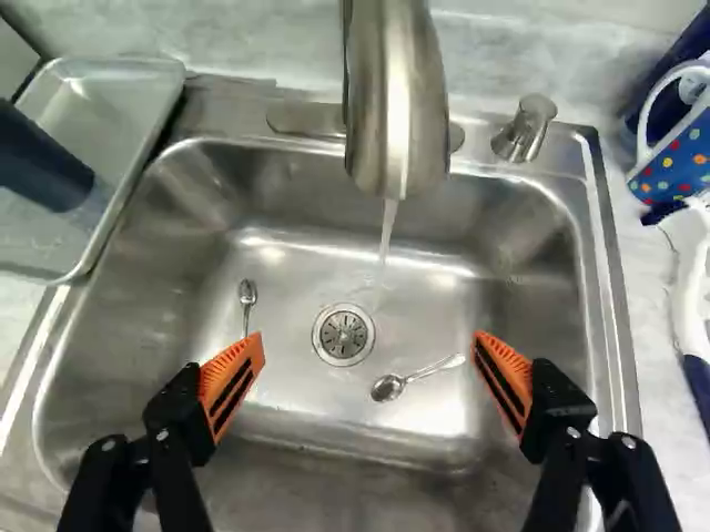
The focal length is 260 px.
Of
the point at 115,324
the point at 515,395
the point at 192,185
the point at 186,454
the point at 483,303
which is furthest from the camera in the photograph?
the point at 483,303

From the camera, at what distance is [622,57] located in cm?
29.6

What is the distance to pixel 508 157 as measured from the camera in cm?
33.9

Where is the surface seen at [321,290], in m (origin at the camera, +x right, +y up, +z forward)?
(-0.082, -0.027, 0.500)

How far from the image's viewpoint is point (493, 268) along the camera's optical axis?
44.9 centimetres

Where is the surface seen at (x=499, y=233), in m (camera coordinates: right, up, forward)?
(0.208, 0.067, 0.408)

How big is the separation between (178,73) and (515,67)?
1.452ft

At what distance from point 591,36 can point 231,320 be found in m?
0.636

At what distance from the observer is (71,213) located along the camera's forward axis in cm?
31.2

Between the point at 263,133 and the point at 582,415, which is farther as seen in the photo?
the point at 263,133

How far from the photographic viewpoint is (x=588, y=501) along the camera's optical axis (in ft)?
0.736

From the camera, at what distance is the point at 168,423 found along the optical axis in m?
0.103

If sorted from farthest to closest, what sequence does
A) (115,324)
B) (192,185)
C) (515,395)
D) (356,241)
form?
(356,241)
(192,185)
(115,324)
(515,395)

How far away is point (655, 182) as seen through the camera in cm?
29.0

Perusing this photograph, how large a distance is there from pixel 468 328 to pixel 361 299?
198mm

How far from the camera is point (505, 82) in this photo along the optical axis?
1.136 ft

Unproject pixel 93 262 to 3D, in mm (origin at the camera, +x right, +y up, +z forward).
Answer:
(-295, 16, 284)

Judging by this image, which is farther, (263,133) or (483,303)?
(483,303)

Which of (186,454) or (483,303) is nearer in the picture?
(186,454)

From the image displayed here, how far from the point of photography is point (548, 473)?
8.9 centimetres

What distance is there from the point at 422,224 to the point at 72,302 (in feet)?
1.511

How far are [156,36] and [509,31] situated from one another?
45.5 cm

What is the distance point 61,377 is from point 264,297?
10.58 inches
